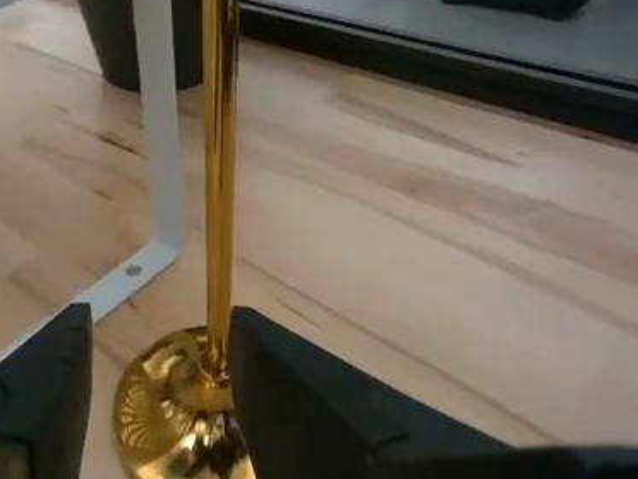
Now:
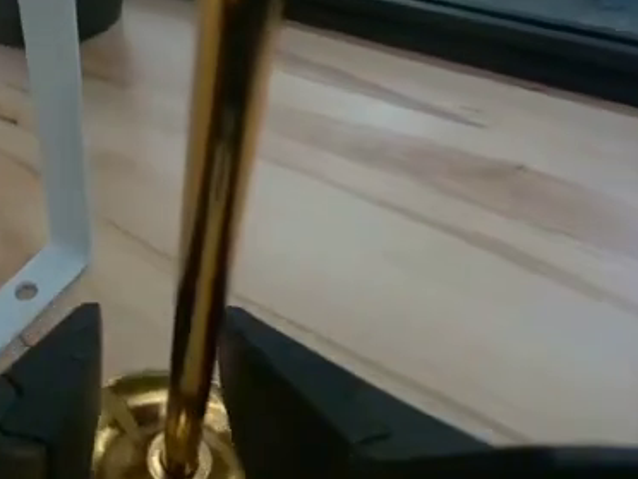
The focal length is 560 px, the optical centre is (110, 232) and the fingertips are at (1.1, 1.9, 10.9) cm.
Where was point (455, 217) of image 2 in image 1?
[473, 239]
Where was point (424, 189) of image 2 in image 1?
[451, 216]
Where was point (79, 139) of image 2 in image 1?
[177, 163]
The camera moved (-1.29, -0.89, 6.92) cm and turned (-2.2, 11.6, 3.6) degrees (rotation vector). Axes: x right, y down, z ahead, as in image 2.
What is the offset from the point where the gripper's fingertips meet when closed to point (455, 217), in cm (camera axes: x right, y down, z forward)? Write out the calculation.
In image 1: (473, 239)
Lens distortion: small
Corrected for the turn = (473, 239) rotated by (2.2, -11.6, -3.6) degrees = (328, 201)
Shift in x = 328 - 455 = -127 px
Pixels from centre = 328 - 110 = 218 px
Depth = (focal length * move right - pixels from centre * move ahead) / shift = (560 * (-1.29) - 218 * 6.92) / (-127) = (-722.4 - 1508.56) / (-127) = -2230.96 / (-127) = 17.6 cm
Right of the camera: about 11.0 cm
Down from the camera: about -0.5 cm
From the fingertips = (right, down, depth) - fingertips = (11.0, -0.5, 17.6) - (1.1, 1.9, 10.9) = (9.9, -2.4, 6.7) cm
If I closed now, would that point be between the fingertips? no
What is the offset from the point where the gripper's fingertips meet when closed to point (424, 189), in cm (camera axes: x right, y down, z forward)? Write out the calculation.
In image 1: (451, 216)
Lens distortion: small
Corrected for the turn = (451, 216) rotated by (2.2, -11.6, -3.6) degrees = (309, 181)
Shift in x = 309 - 424 = -115 px
Pixels from centre = 309 - 110 = 199 px
Depth = (focal length * move right - pixels from centre * move ahead) / shift = (560 * (-1.29) - 199 * 6.92) / (-115) = (-722.4 - 1377.08) / (-115) = -2099.48 / (-115) = 18.3 cm
Right of the camera = (x - centre x) * depth / focal length = (424 - 110) * 18.3 / 560 = 10.3 cm
Down from the camera = (y - centre y) * depth / focal length = (189 - 232) * 18.3 / 560 = -1.4 cm
From the fingertips = (right, down, depth) - fingertips = (10.3, -1.4, 18.3) - (1.1, 1.9, 10.9) = (9.2, -3.3, 7.4) cm
If I closed now, would that point be between the fingertips? no
